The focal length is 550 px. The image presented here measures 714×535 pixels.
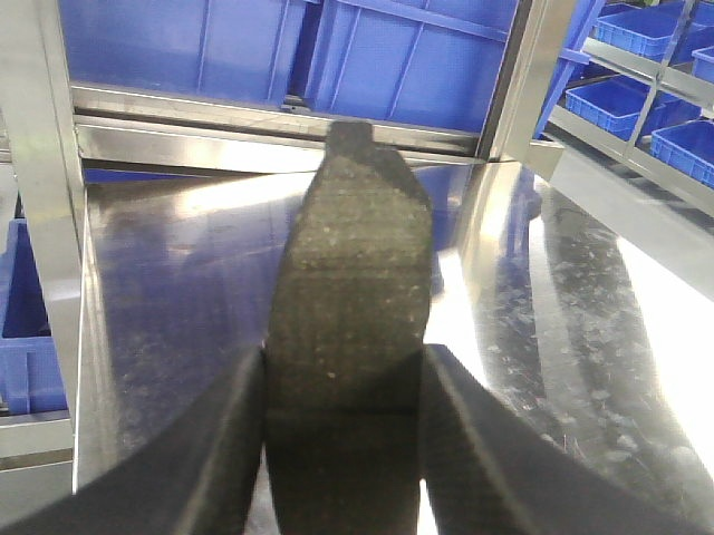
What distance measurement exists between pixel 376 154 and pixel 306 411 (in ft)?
0.19

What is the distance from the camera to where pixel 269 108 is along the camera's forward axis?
71.0cm

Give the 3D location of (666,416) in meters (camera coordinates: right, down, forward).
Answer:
(0.255, 0.136, 0.436)

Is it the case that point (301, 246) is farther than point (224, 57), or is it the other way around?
point (224, 57)

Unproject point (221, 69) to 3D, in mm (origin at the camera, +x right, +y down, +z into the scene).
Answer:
(-163, -235, 743)

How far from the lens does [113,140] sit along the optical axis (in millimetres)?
611

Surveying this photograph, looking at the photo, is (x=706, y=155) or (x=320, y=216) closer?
(x=320, y=216)

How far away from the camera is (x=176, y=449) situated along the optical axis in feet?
0.26

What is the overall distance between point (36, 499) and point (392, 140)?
0.90 meters

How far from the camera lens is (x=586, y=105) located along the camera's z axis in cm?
290.5

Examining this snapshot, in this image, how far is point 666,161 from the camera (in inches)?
98.55

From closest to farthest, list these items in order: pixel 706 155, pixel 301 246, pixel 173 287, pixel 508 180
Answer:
pixel 301 246 → pixel 173 287 → pixel 508 180 → pixel 706 155

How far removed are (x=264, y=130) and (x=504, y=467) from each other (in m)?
0.68

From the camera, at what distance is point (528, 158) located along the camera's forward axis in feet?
3.03

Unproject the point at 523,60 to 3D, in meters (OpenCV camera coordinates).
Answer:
(0.248, -0.251, 0.756)

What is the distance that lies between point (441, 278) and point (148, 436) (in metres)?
0.31

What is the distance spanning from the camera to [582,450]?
396 millimetres

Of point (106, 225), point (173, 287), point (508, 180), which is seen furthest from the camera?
point (508, 180)

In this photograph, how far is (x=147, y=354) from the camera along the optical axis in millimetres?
422

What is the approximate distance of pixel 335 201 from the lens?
0.11m

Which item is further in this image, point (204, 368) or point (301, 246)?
point (204, 368)

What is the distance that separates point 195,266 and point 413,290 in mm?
442

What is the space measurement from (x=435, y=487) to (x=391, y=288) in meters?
0.04
